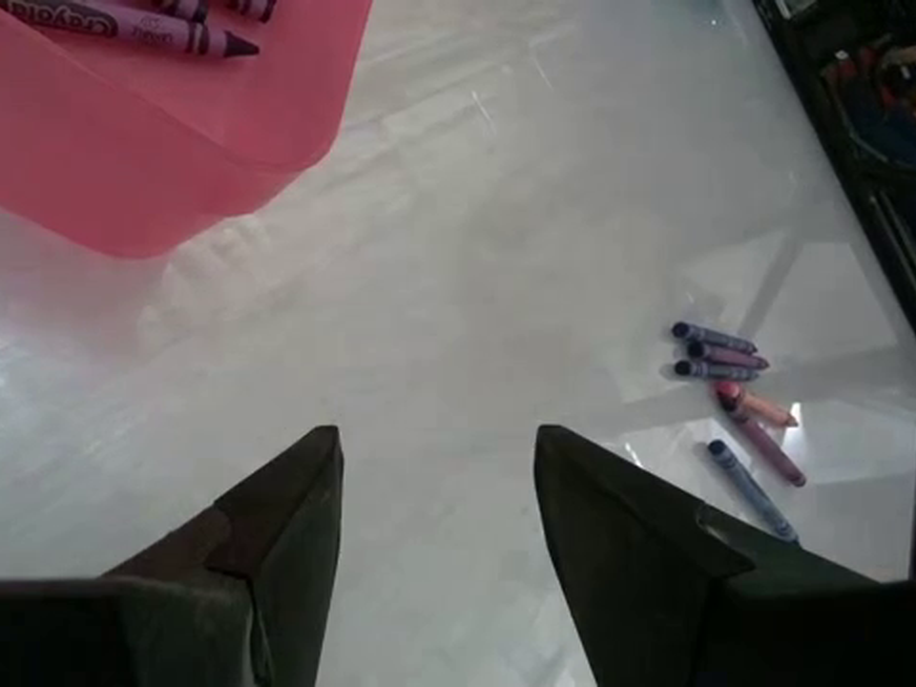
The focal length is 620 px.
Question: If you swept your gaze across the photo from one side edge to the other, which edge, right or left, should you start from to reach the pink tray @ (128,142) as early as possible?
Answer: left

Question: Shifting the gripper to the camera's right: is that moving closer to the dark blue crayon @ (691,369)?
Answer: yes

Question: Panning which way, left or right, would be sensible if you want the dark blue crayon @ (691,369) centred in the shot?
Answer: right

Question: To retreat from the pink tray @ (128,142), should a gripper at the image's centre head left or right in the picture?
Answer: right

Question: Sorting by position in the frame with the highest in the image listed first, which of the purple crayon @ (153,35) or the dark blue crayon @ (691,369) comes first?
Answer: the purple crayon

